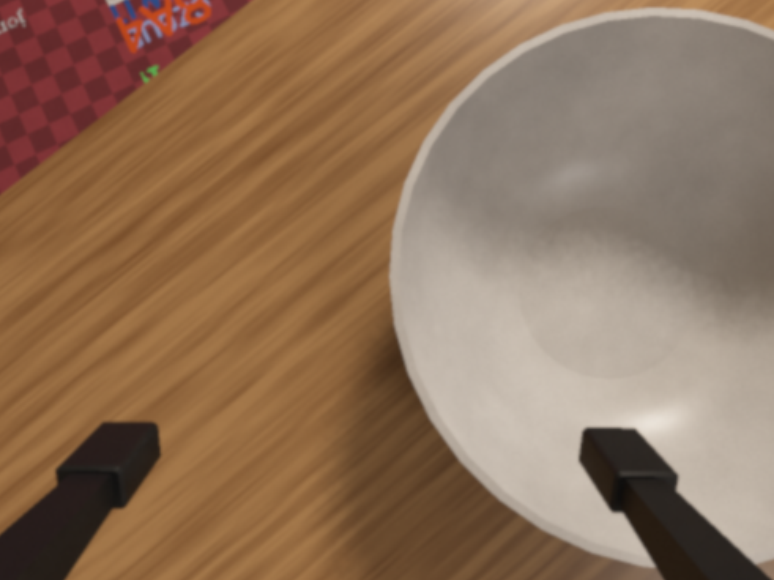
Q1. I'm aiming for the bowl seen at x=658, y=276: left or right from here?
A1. right

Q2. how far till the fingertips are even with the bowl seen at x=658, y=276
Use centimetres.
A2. 13.7

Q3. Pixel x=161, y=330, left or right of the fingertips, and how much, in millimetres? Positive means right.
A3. -95

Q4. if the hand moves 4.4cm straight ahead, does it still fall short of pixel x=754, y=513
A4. Yes

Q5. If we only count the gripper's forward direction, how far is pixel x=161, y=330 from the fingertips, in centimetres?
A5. 14.1

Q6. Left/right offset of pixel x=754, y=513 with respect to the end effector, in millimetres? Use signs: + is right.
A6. +126

